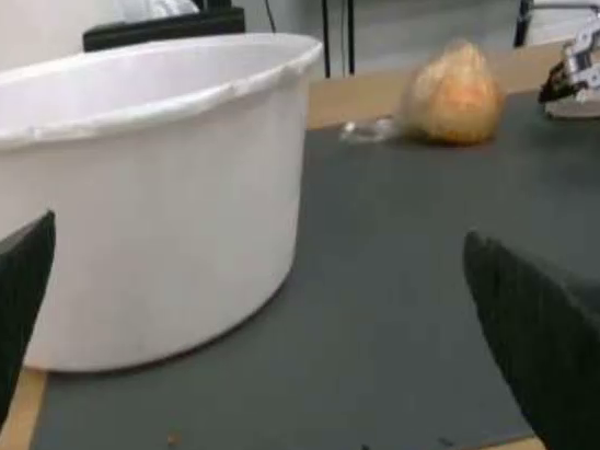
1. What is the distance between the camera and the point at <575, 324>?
3.9 in
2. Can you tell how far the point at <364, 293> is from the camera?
10.9 in
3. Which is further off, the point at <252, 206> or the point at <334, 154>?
The point at <334, 154>
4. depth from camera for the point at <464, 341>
9.5 in
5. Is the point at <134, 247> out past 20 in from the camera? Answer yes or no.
No
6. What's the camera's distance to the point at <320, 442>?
7.7 in
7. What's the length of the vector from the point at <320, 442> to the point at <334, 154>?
11.4 in
